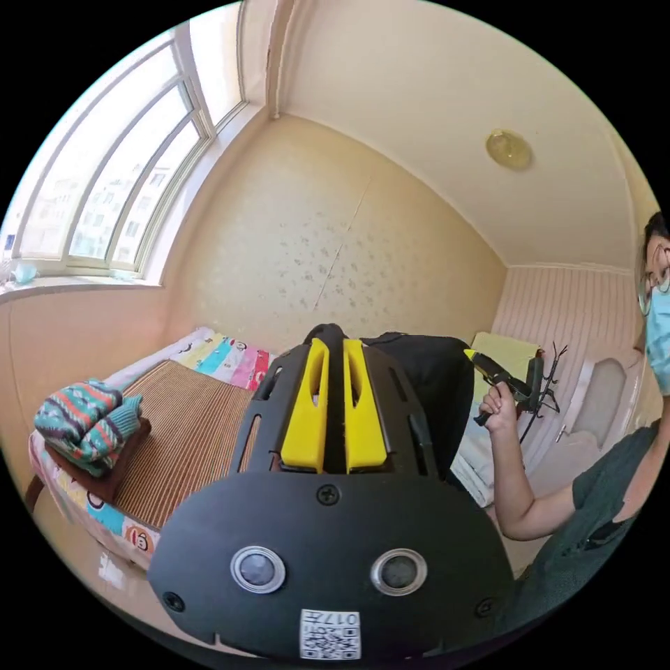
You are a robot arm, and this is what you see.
The camera is separated from the surface at (171, 394) by sixty-eight centimetres.
The camera is separated from the surface at (491, 238) by one hundred seventy-eight centimetres.
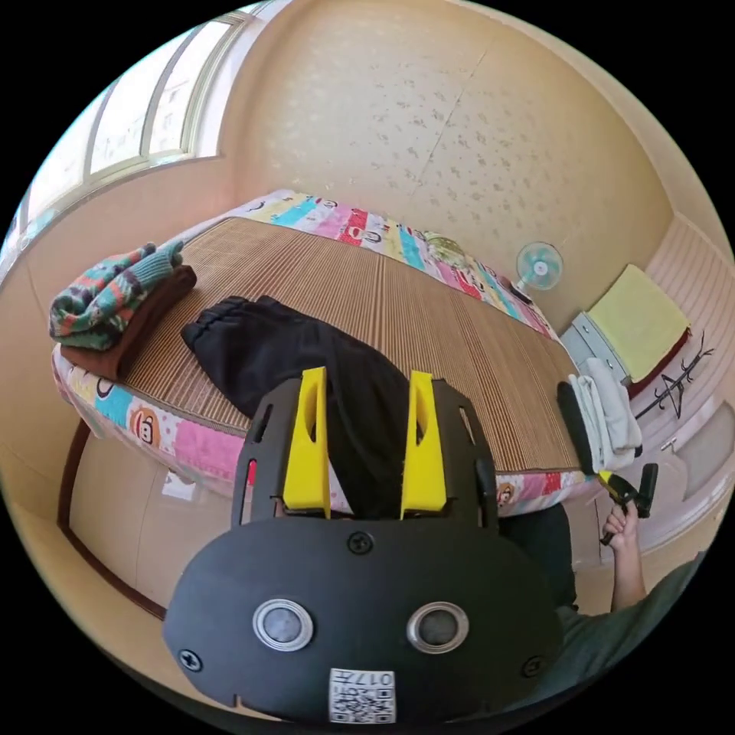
The camera is separated from the surface at (329, 200) by one hundred thirteen centimetres.
The camera is separated from the surface at (494, 246) by one hundred twenty-six centimetres.
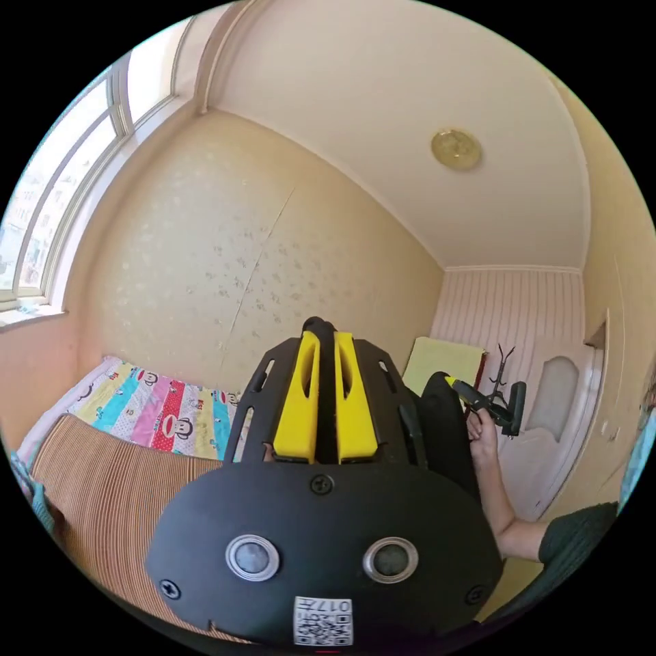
The camera is separated from the surface at (469, 219) by one hundred forty-two centimetres.
The camera is separated from the surface at (306, 180) by one hundred thirty-one centimetres.
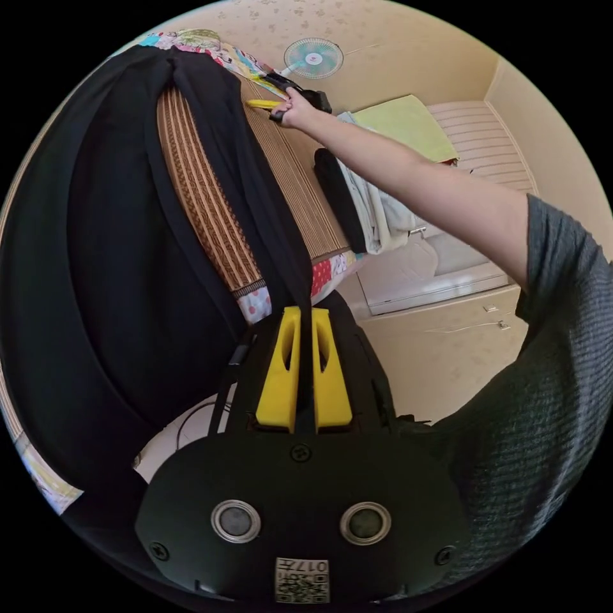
The camera is separated from the surface at (182, 278) by thirteen centimetres.
The camera is separated from the surface at (255, 311) by twenty centimetres.
